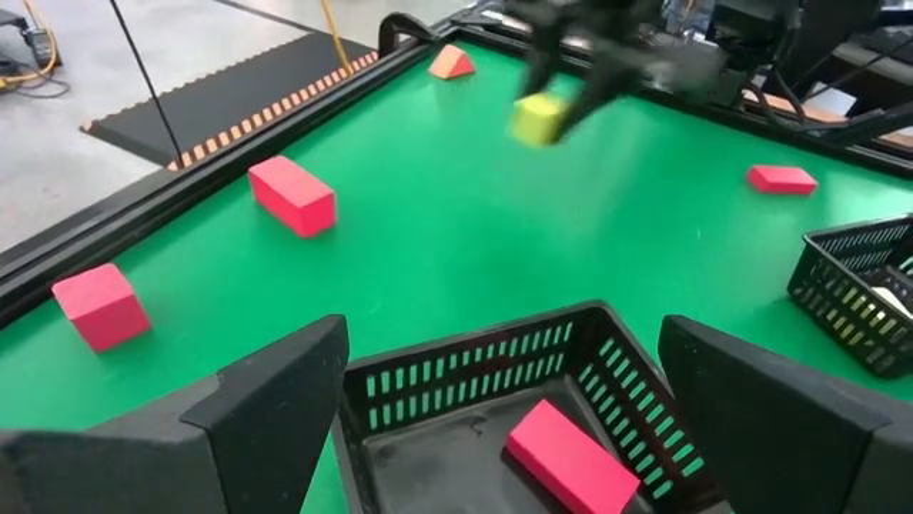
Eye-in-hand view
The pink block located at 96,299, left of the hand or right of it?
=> left
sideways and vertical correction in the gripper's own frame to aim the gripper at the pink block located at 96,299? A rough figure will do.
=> 20 cm to the left, then 5 cm down
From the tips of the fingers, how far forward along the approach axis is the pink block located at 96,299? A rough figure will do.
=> 12 cm
